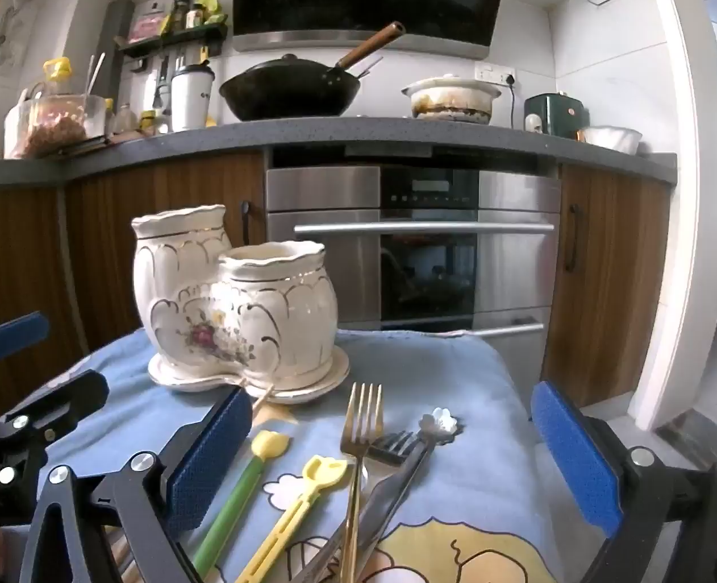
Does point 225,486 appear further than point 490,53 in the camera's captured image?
No

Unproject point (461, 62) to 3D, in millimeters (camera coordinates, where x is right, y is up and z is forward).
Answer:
(355, 844, 1047)

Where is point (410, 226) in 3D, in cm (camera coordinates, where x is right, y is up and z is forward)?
(8.8, 11.1, 58.7)

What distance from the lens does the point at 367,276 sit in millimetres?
646

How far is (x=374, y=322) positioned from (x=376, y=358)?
0.350 m

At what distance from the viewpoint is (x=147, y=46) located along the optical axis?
0.835 metres

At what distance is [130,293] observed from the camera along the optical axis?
604mm

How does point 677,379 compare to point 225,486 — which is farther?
point 677,379

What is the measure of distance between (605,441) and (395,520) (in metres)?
0.127

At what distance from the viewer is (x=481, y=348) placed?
33.9cm

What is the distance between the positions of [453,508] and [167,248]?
0.252 metres

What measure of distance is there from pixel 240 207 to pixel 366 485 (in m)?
0.532

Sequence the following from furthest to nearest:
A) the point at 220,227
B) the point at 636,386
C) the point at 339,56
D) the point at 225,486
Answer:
the point at 339,56
the point at 636,386
the point at 220,227
the point at 225,486

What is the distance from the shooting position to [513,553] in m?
0.120

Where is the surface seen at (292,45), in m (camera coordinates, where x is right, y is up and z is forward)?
(-0.250, 0.838, 0.977)

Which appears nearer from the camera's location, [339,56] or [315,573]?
[315,573]

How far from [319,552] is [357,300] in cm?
53.3

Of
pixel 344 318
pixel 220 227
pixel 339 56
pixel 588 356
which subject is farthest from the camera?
pixel 339 56

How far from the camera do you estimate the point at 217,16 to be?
0.824 m

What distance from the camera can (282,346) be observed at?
233 millimetres

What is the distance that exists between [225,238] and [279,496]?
0.651ft

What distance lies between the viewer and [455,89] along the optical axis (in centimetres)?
75.6

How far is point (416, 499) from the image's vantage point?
167mm
